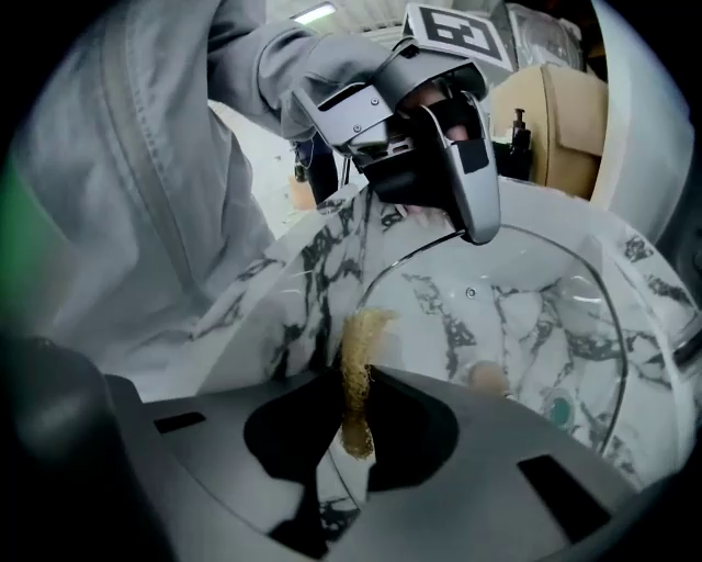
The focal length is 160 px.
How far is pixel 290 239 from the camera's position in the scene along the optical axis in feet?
0.315

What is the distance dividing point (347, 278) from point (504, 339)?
0.227 meters

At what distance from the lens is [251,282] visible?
7.2 cm

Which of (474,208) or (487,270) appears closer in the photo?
(474,208)

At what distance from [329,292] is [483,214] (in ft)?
0.398

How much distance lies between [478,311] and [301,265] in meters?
0.255

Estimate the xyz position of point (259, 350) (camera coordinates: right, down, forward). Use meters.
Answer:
(-0.042, 0.029, 0.064)

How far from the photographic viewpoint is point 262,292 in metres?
0.066

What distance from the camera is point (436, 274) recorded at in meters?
0.273

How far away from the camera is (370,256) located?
20.2 centimetres

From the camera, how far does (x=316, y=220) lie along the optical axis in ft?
0.364

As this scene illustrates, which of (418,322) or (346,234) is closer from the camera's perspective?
(346,234)

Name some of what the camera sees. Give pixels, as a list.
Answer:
- teal drain plug (559, 413)

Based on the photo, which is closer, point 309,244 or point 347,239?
point 309,244

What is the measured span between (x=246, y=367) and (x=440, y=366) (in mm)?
199

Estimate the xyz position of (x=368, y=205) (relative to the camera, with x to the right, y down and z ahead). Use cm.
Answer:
(1.5, -8.8, 17.4)

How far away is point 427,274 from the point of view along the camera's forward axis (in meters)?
0.279

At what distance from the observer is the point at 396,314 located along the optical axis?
0.234 meters
